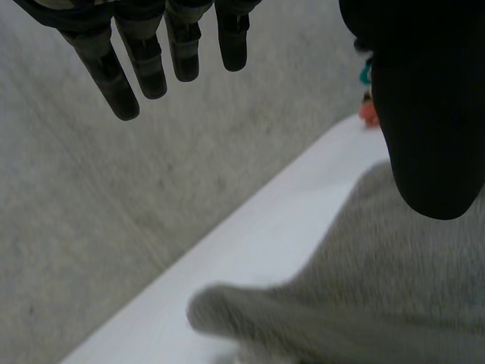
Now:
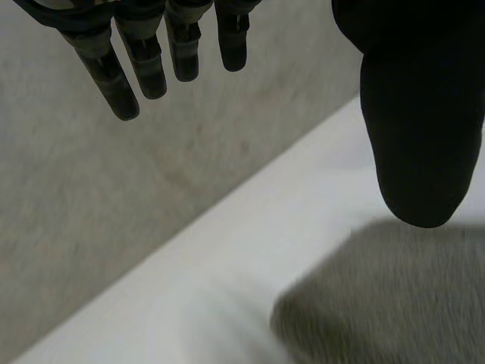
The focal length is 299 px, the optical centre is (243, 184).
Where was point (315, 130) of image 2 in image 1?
[295, 161]
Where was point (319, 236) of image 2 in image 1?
[290, 260]
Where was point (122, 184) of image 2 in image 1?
[86, 231]
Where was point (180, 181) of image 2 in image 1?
[152, 224]
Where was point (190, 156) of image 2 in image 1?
[162, 197]
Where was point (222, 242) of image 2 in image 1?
[192, 284]
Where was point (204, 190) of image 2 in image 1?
[180, 232]
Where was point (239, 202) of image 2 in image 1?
[215, 241]
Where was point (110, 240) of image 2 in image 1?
[72, 295]
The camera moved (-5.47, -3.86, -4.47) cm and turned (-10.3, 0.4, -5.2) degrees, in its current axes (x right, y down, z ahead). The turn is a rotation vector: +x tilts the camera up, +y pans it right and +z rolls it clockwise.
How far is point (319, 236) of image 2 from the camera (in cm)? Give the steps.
In image 1: (290, 260)
Lens distortion: small
Without the rotation = (290, 260) rotated by (10.3, -0.4, 5.2) degrees = (282, 208)
Parallax in x = 282 - 319 = -37 px
Pixels from centre = 282 - 243 = 39 px
Depth = (focal length * move right - pixels from centre * move ahead) / parallax = (299 * (-5.47) - 39 * (-4.47)) / (-37) = (-1635.53 - (-174.33)) / (-37) = -1461.2 / (-37) = 39.5 cm
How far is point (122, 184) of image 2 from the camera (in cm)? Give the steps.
In image 1: (86, 231)
Lens distortion: small
Without the rotation = (86, 231) rotated by (10.3, -0.4, 5.2) degrees = (83, 163)
Parallax in x = 83 - 122 = -39 px
Pixels from centre = 83 - 243 = -160 px
Depth = (focal length * move right - pixels from centre * move ahead) / parallax = (299 * (-5.47) - (-160) * (-4.47)) / (-39) = (-1635.53 - 715.2) / (-39) = -2350.73 / (-39) = 60.3 cm
